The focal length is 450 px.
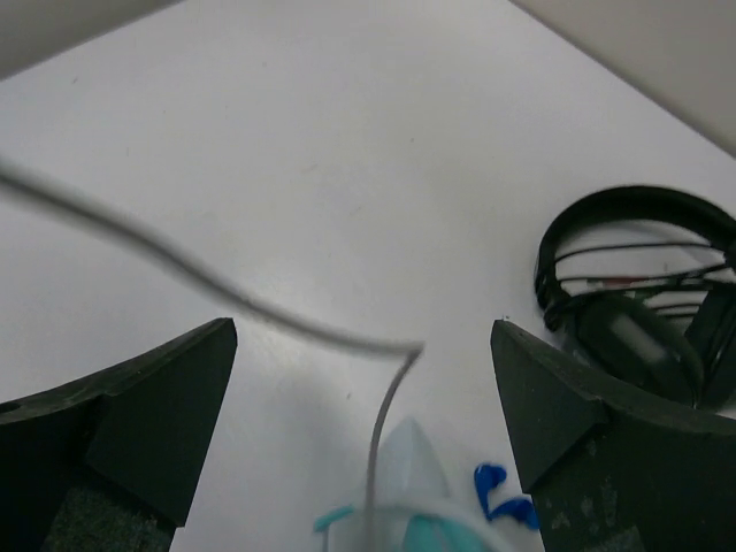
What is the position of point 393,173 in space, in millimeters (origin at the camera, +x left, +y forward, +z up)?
(-14, 416, 92)

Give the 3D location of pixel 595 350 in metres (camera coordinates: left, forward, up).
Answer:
(-0.141, 0.292, -0.050)

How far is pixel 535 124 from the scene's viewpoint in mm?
440

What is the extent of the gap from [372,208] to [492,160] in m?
0.12

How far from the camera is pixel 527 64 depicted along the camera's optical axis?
1.565 feet

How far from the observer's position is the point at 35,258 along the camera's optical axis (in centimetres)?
38.2

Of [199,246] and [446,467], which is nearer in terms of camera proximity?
[446,467]

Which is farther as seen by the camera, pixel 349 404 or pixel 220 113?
pixel 220 113

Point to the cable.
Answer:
(288,316)

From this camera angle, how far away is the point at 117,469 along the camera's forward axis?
85 millimetres

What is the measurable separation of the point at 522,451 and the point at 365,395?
22.0 centimetres

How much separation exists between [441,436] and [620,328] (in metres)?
0.14

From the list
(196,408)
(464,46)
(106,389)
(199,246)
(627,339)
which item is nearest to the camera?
(106,389)

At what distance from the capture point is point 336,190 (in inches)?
16.10

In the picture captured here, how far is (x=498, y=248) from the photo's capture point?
0.38m

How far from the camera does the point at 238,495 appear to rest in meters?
0.30

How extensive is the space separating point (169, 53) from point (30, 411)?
52.6cm

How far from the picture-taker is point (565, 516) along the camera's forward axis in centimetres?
9.1
